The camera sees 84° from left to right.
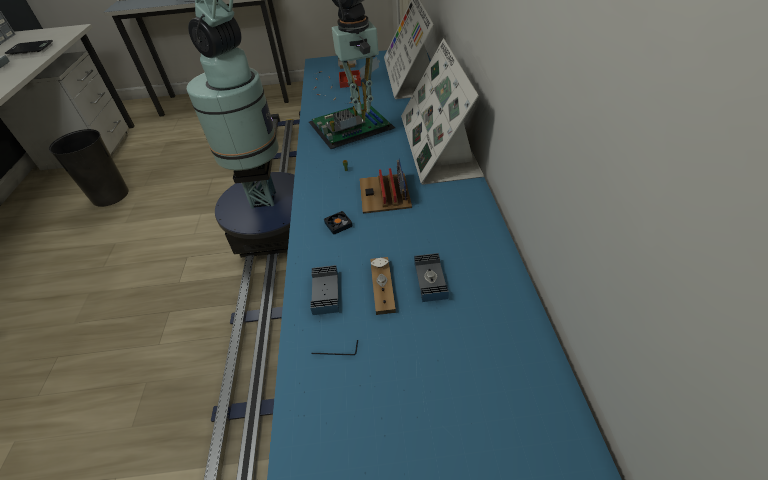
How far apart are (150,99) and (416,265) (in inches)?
144.11

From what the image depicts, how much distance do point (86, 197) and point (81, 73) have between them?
0.828 metres

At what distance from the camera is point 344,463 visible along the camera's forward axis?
73.1cm

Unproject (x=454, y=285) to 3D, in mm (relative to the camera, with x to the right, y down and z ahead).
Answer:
(165, 106, 993)

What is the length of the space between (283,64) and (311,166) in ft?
8.601

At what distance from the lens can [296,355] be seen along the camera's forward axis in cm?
88.9

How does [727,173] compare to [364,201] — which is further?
[364,201]

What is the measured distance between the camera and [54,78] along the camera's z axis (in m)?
2.584

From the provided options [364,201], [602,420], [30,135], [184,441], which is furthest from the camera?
[30,135]

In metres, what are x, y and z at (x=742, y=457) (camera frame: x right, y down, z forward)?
(0.387, 0.235, 0.458)

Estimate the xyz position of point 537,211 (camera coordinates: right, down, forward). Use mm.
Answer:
(340, -63, 943)

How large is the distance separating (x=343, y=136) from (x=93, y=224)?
6.339 feet

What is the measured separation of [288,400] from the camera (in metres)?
0.819

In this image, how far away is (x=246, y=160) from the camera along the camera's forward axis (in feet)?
5.995

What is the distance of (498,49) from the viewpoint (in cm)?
107.1

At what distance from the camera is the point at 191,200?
2628 mm

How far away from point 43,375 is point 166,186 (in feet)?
4.331

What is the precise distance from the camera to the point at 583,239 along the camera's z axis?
750 mm

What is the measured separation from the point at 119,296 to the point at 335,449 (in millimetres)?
1828

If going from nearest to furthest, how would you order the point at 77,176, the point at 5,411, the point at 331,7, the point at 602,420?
the point at 602,420, the point at 5,411, the point at 77,176, the point at 331,7

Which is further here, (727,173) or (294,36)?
(294,36)

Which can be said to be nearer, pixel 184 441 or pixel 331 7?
pixel 184 441

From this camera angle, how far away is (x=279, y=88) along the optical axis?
369.9 cm
